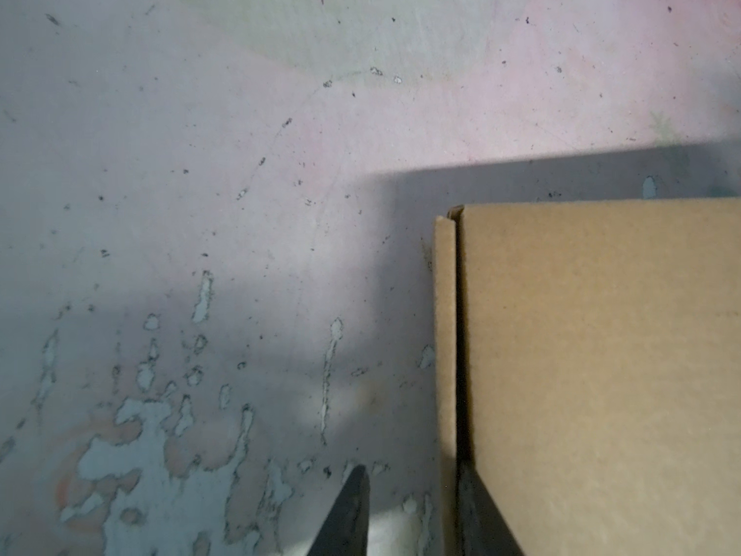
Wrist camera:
how far ahead of the gripper tips is the cardboard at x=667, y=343 along its axis
(in cm)
3.3 cm forward.

Tell me which way, left or right, the TCP should go for the cardboard.
Confirmed: right.

For the gripper to line up with the cardboard, what vertical move in the gripper frame is needed in cm?
You need 2.0 cm up.

